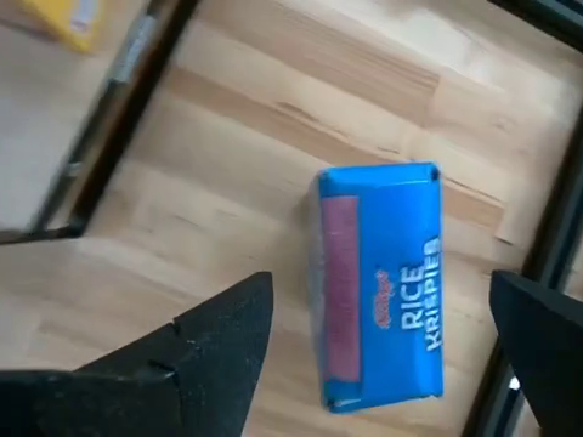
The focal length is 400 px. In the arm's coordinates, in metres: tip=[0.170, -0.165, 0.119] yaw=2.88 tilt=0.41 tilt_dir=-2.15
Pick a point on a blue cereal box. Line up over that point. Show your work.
Blue cereal box: at (374, 272)
Spot straight below the gripper: (381, 282)
Offset right in the image ≈ -0.002 m
Offset up in the image ≈ 0.004 m
Image right, in the arm's axes = (cos(yaw), sin(yaw)) = (cos(2.88), sin(2.88)) = (-0.966, 0.259)
Image up, in the arm's axes = (-sin(yaw), cos(yaw)) = (-0.259, -0.966)
Move = offset right × image right + offset up × image up = -0.002 × (-0.966, 0.259) + 0.004 × (-0.259, -0.966) = (0.001, -0.004) m
Target = tip + move = (0.170, -0.165) + (0.001, -0.004) = (0.171, -0.169) m
Length of the move = √(0.001² + (-0.004)²) = 0.004 m
Lined up already (within 0.02 m)? 0.004 < 0.02, so yes
